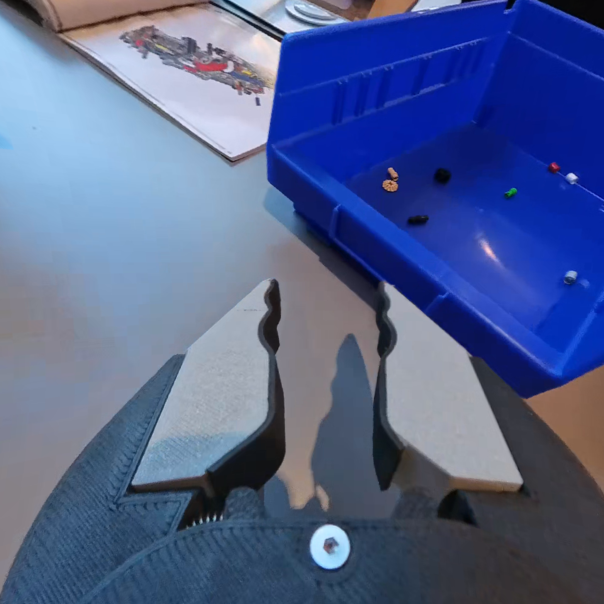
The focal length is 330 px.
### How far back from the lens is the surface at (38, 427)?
0.158m

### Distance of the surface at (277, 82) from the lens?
0.190m

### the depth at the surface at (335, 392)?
0.178m

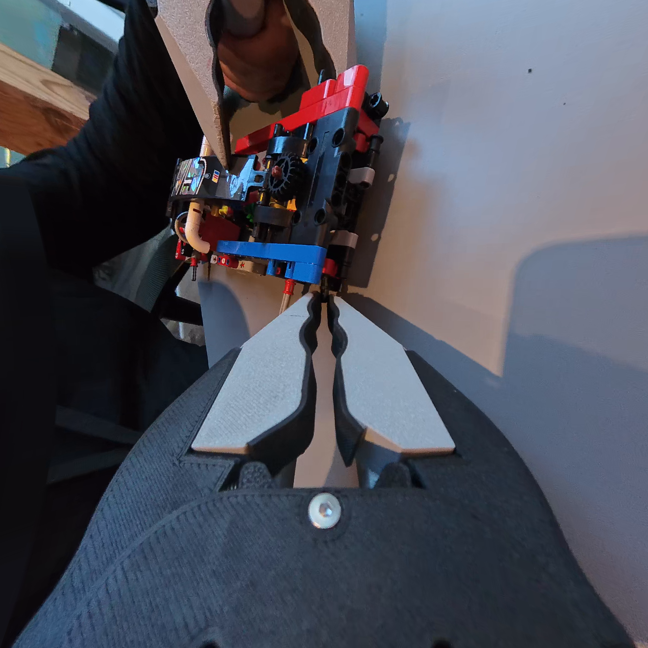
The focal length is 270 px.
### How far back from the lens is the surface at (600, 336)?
0.089m

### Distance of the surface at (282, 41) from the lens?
0.173m

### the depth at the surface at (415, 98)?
0.144m

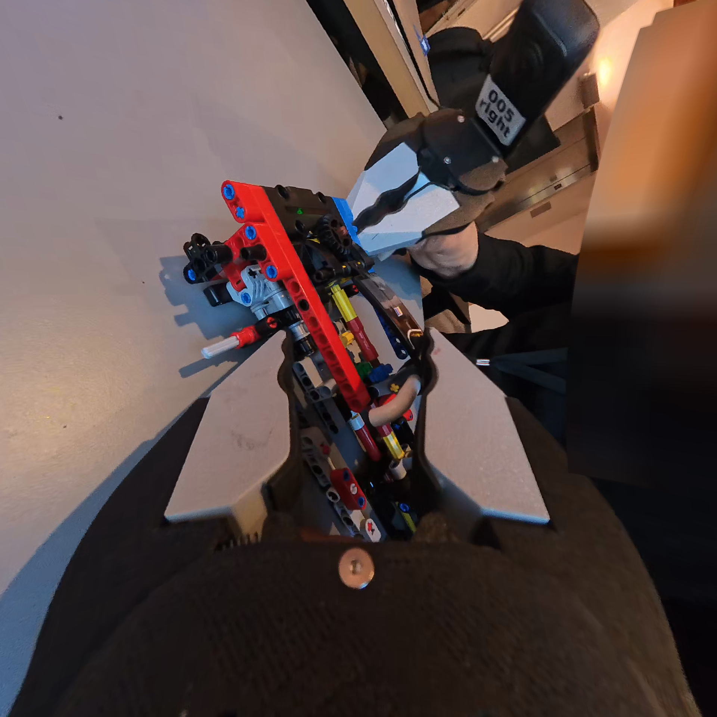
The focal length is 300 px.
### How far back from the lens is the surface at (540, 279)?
0.430m

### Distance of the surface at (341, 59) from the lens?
0.431m

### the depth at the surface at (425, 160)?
0.228m

